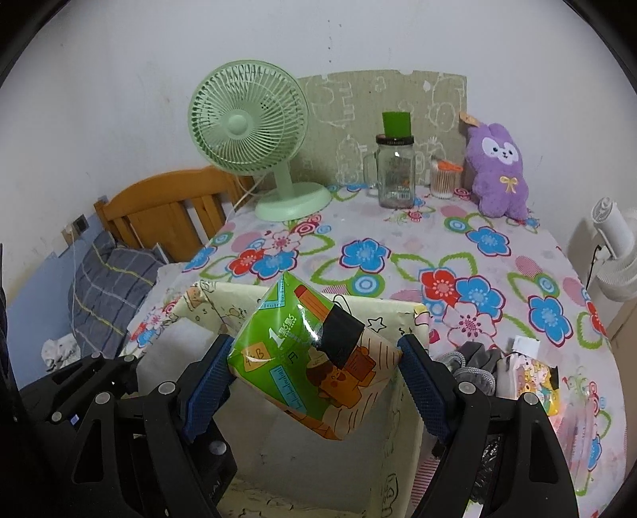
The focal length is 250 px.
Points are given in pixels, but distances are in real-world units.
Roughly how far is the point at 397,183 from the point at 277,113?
9.50 inches

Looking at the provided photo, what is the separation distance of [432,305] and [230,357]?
23.7cm

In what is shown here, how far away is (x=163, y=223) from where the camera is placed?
0.794 m

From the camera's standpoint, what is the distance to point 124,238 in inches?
36.62

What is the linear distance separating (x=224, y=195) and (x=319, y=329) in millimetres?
692

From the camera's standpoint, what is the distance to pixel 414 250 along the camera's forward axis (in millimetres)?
345

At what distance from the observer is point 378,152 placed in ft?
1.309

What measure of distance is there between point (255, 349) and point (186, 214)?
0.816 meters

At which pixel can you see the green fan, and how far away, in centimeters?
(249,120), 31.6 centimeters

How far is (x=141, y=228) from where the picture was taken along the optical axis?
2.791ft

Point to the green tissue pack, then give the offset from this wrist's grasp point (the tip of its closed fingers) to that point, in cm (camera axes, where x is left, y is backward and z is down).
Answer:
[313, 355], offset (0.3, 2.7, -0.1)

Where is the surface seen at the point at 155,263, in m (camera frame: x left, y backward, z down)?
(0.611, -0.791, -0.036)

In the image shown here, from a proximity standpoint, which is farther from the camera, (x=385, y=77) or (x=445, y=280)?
(x=385, y=77)

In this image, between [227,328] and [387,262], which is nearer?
[227,328]

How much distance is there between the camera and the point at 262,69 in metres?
0.268

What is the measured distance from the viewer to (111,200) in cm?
81.3

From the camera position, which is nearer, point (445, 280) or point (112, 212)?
point (445, 280)

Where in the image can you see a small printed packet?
(536,373)

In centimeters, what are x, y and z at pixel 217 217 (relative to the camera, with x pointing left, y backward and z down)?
(31.2, -71.7, -17.5)

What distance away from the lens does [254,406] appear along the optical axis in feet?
0.647

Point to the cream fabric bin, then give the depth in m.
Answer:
(416, 319), 0.142 m
